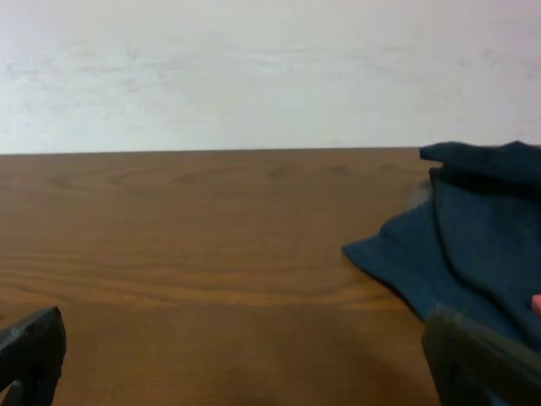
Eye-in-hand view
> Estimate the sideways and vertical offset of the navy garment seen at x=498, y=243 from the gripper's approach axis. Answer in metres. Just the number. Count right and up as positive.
+0.233, -0.100
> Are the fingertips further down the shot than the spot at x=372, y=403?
no
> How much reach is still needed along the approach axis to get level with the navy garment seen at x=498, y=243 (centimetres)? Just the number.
21.4
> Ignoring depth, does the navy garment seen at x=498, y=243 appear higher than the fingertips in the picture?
yes
